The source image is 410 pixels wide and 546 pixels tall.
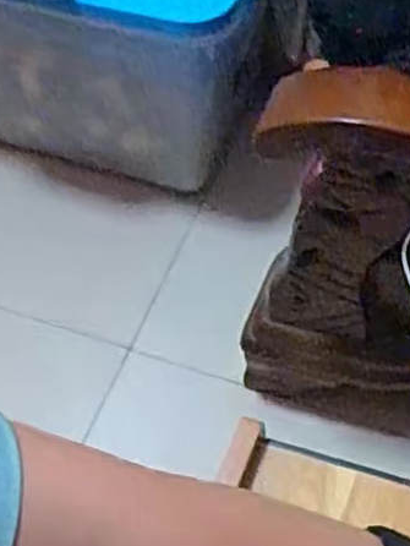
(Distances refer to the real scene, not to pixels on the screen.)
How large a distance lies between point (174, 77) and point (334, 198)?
0.356 meters

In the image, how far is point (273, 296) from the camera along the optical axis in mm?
1093

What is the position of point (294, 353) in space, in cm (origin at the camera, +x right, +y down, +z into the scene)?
(12.8, 11.5, 113.8)

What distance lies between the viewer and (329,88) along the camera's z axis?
0.795m

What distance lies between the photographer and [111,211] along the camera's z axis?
1.383 m

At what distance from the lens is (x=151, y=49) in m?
1.106

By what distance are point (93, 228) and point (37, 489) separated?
3.852 ft

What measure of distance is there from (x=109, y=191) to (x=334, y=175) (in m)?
0.616

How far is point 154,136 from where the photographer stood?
4.276 ft

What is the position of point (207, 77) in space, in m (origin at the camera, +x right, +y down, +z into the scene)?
(0.005, -0.266, 1.145)

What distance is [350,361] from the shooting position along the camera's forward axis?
43.39 inches

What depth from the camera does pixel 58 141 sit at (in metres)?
1.342

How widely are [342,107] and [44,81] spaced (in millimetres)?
582

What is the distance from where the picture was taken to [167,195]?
4.643 feet

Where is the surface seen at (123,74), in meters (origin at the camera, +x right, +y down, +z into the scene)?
(-0.114, -0.277, 1.176)

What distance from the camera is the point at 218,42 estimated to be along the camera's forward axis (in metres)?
1.086

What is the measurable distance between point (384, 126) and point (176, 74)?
433mm
